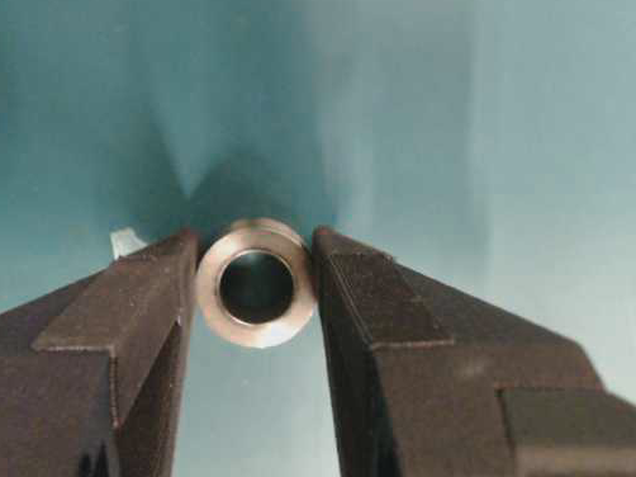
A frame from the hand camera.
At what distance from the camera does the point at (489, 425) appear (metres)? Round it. 0.07 metres, roughly.
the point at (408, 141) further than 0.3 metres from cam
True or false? False.
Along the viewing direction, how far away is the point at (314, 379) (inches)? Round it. 7 inches or so.
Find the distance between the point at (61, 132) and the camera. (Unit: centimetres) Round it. Depth: 15 centimetres.
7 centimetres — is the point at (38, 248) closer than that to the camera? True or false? False.
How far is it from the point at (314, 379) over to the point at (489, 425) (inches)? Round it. It comes to 4 inches.
